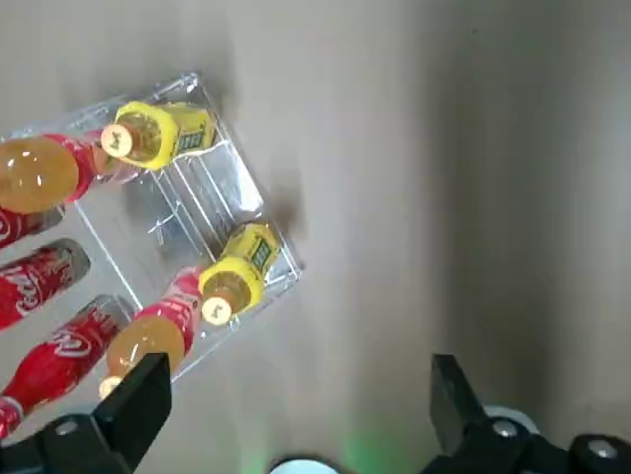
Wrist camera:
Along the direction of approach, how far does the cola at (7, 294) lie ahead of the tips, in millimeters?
212
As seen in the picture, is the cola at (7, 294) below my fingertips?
no
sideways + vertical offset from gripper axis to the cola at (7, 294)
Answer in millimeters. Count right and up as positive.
[-270, -43]
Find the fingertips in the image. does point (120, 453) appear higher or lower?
lower
